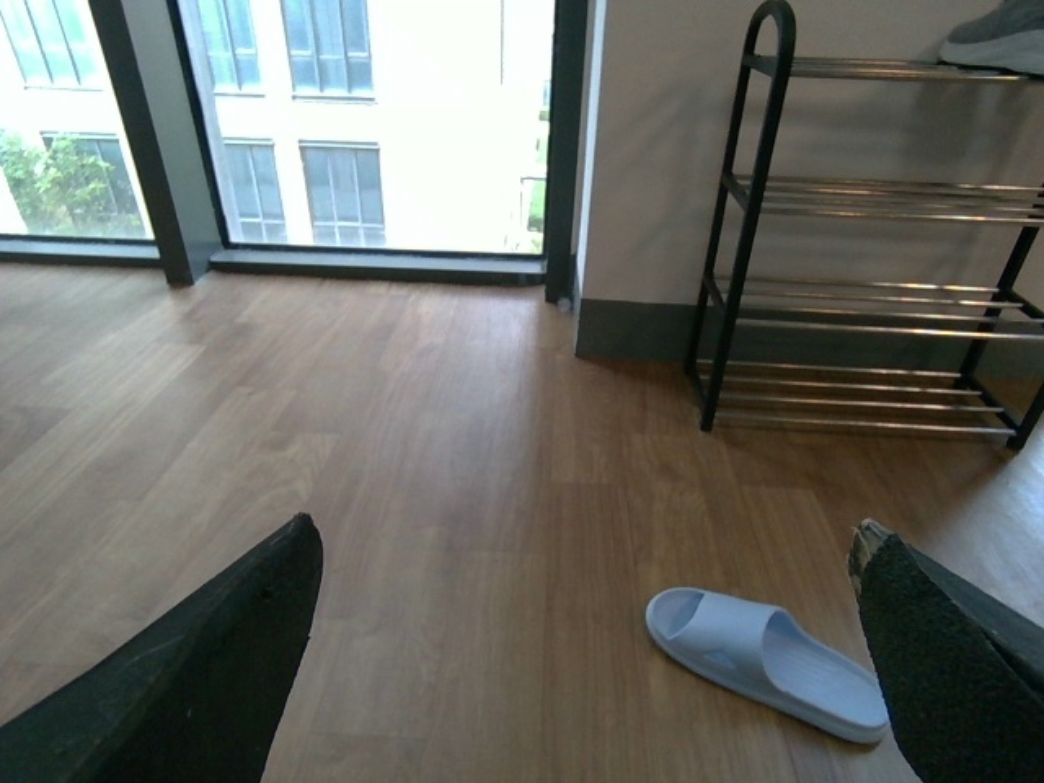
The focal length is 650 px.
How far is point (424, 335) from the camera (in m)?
1.279
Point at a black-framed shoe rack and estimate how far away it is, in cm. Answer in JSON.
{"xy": [969, 317], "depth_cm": 112.6}
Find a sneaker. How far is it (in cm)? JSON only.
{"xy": [1002, 39], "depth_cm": 82.8}
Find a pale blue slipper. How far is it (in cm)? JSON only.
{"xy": [738, 643], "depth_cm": 63.2}
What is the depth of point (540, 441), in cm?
98.7
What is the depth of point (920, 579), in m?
0.083
